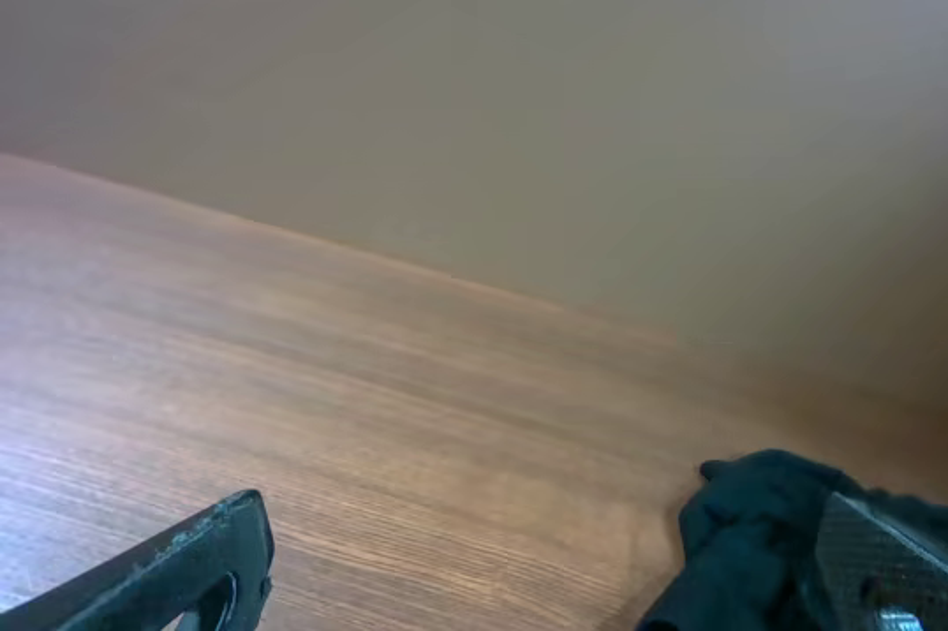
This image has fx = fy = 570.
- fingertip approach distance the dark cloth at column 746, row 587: 14.8 centimeters
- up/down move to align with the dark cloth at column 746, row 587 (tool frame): 19.4 centimeters down
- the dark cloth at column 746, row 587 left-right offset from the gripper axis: 10.1 centimeters to the right
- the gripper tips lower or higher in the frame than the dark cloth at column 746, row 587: higher
